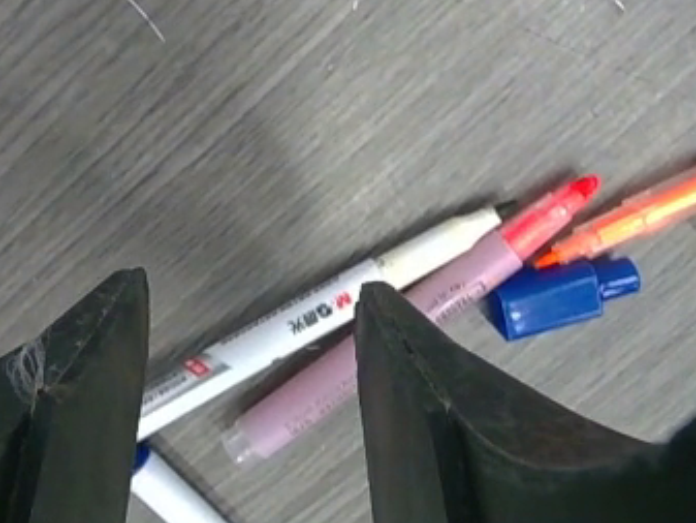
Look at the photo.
Question: If the two vertical halves of the frame changed places, would the little blue cap at pixel (535, 300) be found to the right of the centre line?
Answer: no

Question: Swinging the camera left or right would put the little blue cap at pixel (535, 300) closer to the centre of view. Which is it?
Answer: right

